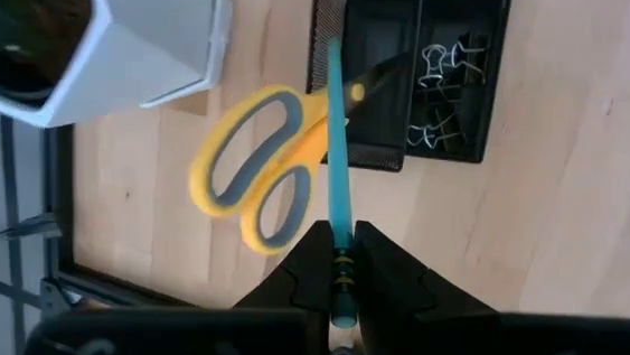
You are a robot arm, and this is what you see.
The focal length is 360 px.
The Euclidean distance from the surface at (x=287, y=83) to the surface at (x=460, y=168) measures 14.6 cm.
Looking through the camera, the surface at (x=90, y=41) is about 16.6 cm away.
Along the camera's viewing axis, the surface at (x=231, y=145) is 30.2 cm out.
